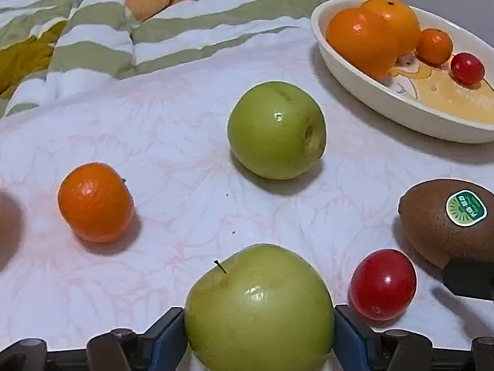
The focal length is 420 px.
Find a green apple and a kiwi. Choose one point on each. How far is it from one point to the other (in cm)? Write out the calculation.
Green apple: pixel (259, 315), depth: about 12.6 cm
Kiwi: pixel (448, 218), depth: about 18.6 cm
Offset in the image plane: about 9.5 cm
Depth offset = 18.6 - 12.6 = 6.0 cm
Total distance = sqrt(offset in the image plane^2 + depth offset^2) = sqrt(9.5^2 + 6.0^2) = 11.2 cm
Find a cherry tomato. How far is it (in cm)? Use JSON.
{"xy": [383, 282], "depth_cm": 17.1}
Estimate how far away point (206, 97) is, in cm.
27.1
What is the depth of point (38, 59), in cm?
54.1
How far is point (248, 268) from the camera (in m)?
0.135
